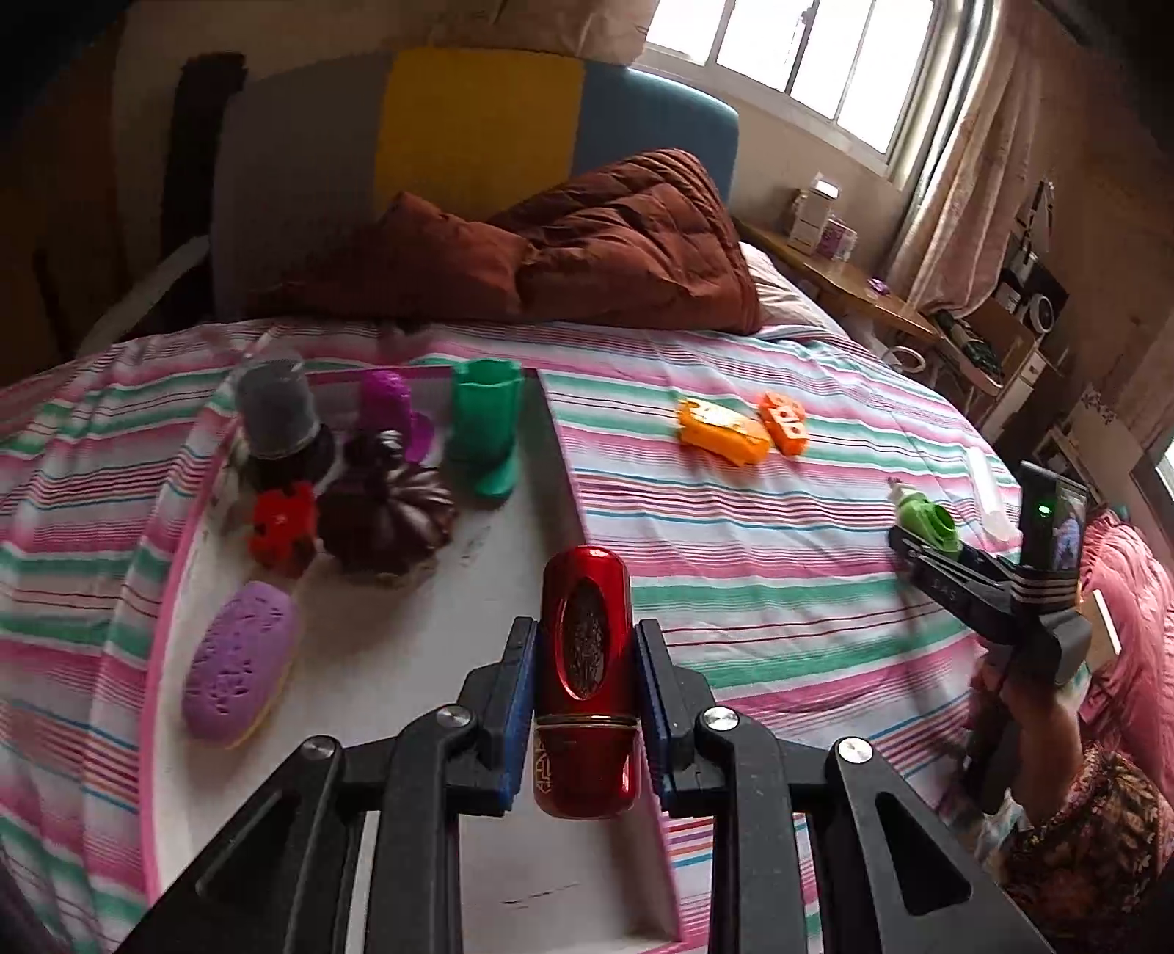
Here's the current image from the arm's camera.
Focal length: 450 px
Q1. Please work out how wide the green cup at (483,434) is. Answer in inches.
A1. 1.4 in

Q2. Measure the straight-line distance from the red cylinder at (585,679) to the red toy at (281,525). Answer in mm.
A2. 166 mm

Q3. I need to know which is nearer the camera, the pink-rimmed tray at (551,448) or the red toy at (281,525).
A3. the red toy

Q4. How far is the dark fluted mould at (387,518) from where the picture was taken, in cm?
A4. 17.2 cm

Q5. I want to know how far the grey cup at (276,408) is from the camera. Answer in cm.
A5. 18.1 cm

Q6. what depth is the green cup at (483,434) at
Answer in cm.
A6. 22.6 cm

